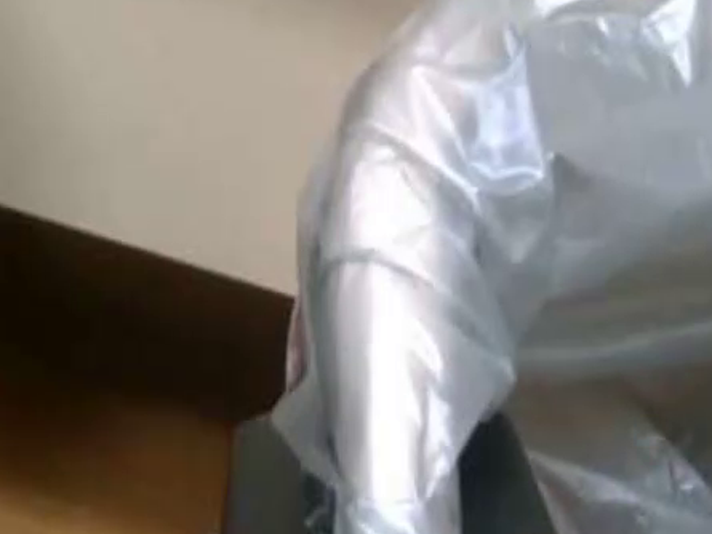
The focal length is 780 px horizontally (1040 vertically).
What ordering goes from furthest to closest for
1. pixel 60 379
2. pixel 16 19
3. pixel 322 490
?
pixel 60 379, pixel 16 19, pixel 322 490

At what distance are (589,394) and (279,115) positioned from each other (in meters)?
0.20

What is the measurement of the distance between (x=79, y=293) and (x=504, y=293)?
2.047ft

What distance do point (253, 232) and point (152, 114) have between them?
2.39 inches

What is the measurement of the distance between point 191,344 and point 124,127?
373 millimetres

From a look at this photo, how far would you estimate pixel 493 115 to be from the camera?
13.4 cm

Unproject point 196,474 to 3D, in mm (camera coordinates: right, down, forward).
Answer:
(-124, 120, 590)

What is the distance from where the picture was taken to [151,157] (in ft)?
1.15

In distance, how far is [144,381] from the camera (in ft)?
2.11

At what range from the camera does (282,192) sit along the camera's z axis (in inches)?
14.11

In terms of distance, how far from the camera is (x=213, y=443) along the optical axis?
2.032 ft

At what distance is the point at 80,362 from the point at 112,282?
85mm

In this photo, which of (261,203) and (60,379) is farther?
(60,379)

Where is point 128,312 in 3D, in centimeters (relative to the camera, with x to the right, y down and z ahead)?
(-20.8, 3.2, 70.3)

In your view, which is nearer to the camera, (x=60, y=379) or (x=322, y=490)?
(x=322, y=490)

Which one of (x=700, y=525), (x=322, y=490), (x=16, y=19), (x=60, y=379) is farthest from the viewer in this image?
(x=60, y=379)

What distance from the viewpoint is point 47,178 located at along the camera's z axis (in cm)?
35.3

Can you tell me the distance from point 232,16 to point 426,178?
0.23 metres

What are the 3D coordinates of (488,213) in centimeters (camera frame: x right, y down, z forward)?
(2.1, -0.6, 12.9)

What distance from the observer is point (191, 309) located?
70.6cm

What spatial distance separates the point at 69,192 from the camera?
1.166 ft

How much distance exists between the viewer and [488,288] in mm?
129
